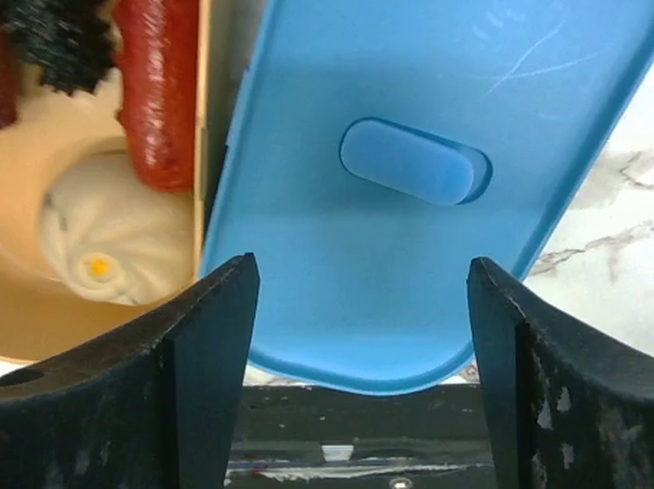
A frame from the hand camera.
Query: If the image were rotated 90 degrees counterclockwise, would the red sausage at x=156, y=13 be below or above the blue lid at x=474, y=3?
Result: Below.
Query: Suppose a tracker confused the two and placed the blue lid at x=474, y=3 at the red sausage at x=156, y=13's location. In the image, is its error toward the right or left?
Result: Left.
